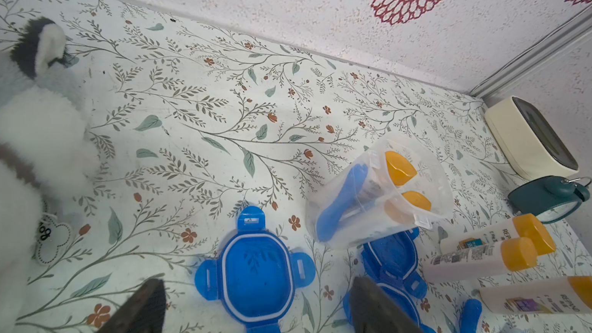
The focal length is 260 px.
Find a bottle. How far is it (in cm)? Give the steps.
Location: (565, 295)
Opposite edges: (549, 279), (550, 313)
Size in the image = sqrt((550 - 549)^2 + (313 - 279)^2) = 34 px
True size ≈ 4.0 cm
Depth = focal length * true size / size in the image = 260 * 4.0 / 34 = 30.6 cm
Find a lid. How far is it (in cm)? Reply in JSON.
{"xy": [530, 228], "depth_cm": 30.3}
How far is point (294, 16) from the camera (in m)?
0.47
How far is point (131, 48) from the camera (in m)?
0.35
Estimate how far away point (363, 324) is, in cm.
8.5
